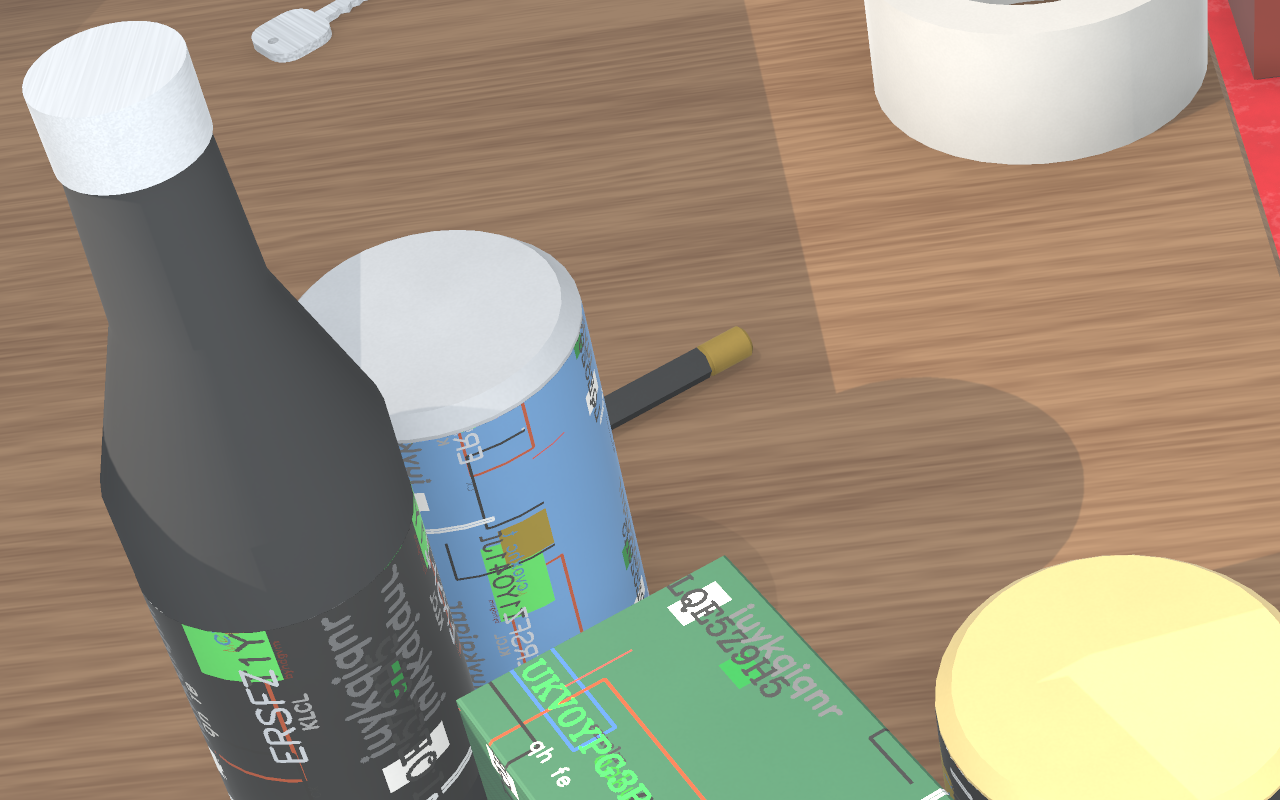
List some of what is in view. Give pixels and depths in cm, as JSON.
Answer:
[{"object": "key", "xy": [298, 31], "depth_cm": 86.7}]

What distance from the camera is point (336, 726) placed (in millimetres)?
505

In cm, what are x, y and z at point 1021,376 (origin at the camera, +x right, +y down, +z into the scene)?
(10.7, -0.7, 67.4)

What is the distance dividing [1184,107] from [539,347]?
0.296 metres

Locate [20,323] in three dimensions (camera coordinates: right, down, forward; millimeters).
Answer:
(-197, -24, 769)

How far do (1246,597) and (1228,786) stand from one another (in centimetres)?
5.5

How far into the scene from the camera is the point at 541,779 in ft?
1.530

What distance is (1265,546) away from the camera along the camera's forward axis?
0.612 m

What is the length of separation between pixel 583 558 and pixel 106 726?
145mm

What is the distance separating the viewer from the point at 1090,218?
72.1cm

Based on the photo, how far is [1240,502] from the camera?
2.051ft

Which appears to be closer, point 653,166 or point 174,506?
point 174,506

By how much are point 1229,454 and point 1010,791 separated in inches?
6.03

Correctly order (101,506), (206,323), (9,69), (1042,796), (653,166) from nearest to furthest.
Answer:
(206,323)
(1042,796)
(101,506)
(653,166)
(9,69)

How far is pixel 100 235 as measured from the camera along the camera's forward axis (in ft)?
1.440

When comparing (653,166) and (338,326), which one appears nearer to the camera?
(338,326)

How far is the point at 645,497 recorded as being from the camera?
0.663 metres

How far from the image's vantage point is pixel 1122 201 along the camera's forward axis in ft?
2.379
